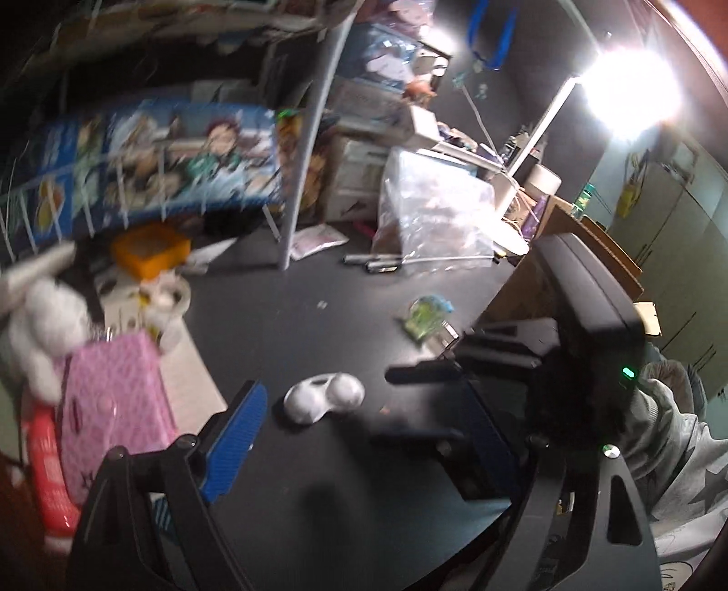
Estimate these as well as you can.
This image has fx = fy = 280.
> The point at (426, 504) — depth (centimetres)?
16.9cm
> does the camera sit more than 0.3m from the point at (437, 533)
No
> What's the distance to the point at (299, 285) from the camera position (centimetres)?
28.6cm
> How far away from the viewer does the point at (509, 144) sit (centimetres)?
56.7cm
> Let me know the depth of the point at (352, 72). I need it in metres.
0.251m
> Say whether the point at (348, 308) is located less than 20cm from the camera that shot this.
No
